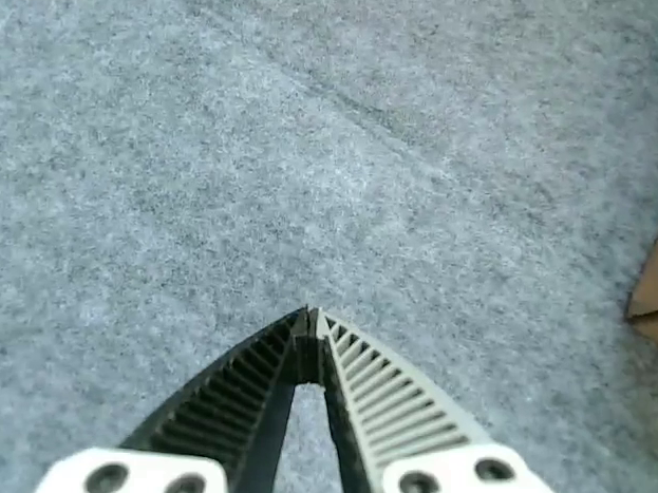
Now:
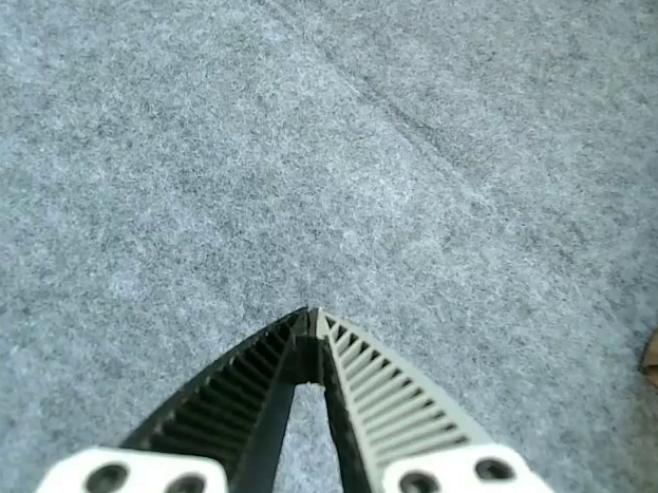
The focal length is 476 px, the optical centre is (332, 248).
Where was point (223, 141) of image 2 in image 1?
[174, 156]
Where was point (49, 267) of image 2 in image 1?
[19, 305]
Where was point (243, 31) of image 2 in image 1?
[181, 44]
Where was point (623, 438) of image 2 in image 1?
[617, 393]
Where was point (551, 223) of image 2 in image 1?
[516, 187]
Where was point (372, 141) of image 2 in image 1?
[323, 133]
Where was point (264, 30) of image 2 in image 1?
[202, 40]
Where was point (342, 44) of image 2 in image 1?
[282, 42]
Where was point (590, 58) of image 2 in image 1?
[537, 15]
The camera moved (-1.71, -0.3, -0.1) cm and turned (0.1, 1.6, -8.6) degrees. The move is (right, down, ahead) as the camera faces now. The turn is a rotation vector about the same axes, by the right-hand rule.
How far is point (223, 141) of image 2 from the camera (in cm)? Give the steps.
Match in image 1: (174, 156)
Lens distortion: small
Without the rotation = (174, 156) rotated by (-0.1, -1.6, 8.6) degrees = (175, 132)
Disparity in x = 175 - 223 = -48 px
Pixels from centre = 175 - 332 = -157 px
Depth = (focal length * move right - pixels from centre * move ahead) / disparity = (476 * (-1.71) - (-157) * (-0.1)) / (-48) = (-813.96 - 15.7) / (-48) = -829.66 / (-48) = 17.3 cm
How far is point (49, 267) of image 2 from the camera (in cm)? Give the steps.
Match in image 1: (19, 305)
Lens distortion: small
Without the rotation = (19, 305) rotated by (-0.1, -1.6, 8.6) degrees = (-6, 258)
Disparity in x = -6 - 49 = -55 px
Pixels from centre = -6 - 332 = -338 px
Depth = (focal length * move right - pixels from centre * move ahead) / disparity = (476 * (-1.71) - (-338) * (-0.1)) / (-55) = (-813.96 - 33.8) / (-55) = -847.76 / (-55) = 15.4 cm
